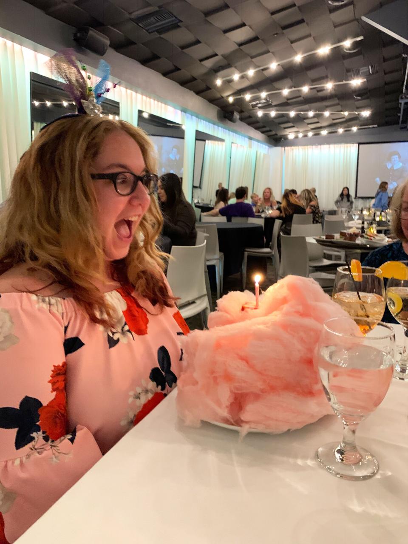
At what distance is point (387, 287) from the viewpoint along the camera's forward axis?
1062 mm

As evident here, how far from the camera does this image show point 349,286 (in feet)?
3.66

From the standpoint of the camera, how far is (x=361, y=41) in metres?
6.88

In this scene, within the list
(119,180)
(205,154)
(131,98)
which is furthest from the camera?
(205,154)

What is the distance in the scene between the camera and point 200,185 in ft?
35.9

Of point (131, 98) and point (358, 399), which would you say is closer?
point (358, 399)

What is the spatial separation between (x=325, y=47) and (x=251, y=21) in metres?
1.57

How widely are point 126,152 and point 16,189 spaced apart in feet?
1.02

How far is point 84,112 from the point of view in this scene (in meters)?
1.12

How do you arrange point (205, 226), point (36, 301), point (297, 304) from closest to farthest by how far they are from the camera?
1. point (297, 304)
2. point (36, 301)
3. point (205, 226)

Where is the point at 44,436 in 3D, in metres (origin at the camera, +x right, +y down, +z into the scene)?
(-0.32, 0.33, 0.78)

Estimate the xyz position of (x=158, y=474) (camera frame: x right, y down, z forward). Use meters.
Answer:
(-0.07, 0.31, 0.58)

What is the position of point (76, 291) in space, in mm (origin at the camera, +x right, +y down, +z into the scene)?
(-314, 48, 943)

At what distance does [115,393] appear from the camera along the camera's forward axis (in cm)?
91

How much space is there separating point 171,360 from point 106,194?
0.50 m

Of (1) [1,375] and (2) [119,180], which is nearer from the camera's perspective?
(1) [1,375]

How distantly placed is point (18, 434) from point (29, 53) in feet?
20.2

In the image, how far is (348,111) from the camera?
11.4 m

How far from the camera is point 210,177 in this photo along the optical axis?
11.4m

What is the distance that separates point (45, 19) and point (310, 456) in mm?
6197

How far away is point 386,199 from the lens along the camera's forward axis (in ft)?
39.1

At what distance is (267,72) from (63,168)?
8.33 m

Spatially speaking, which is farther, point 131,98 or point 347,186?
point 347,186
